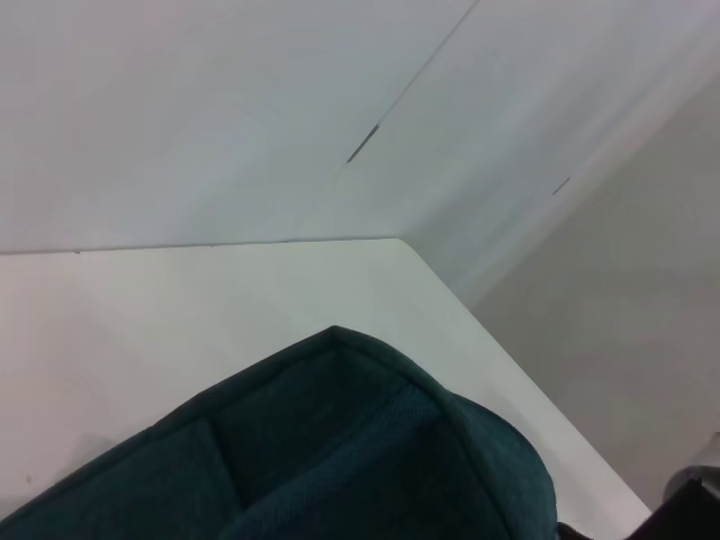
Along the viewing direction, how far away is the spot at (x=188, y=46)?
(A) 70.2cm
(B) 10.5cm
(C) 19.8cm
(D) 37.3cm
D
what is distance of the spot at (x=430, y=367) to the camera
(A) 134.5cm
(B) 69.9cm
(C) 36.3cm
B
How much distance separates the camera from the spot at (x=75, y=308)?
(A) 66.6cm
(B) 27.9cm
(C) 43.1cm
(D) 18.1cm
C
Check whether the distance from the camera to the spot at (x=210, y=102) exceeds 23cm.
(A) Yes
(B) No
A
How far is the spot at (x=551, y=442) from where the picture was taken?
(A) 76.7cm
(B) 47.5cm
A
